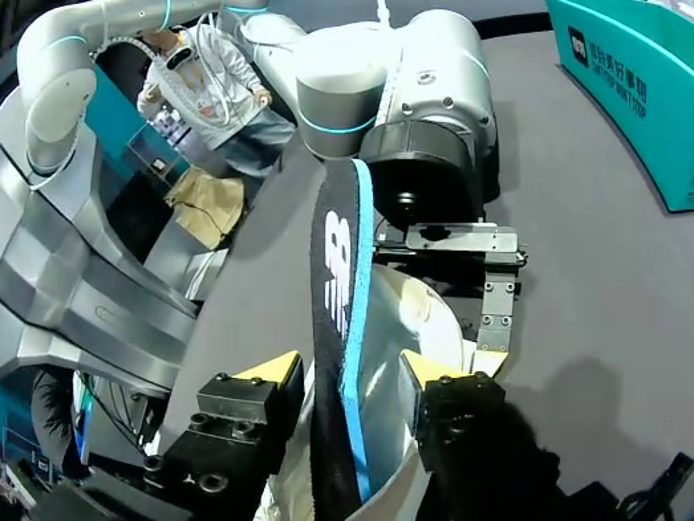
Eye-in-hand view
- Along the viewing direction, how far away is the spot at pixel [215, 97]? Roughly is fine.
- 46in.
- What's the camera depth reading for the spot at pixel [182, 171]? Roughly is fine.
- 74in.
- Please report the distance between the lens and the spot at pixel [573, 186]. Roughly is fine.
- 8in.
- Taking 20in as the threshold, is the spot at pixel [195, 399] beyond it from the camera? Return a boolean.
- False
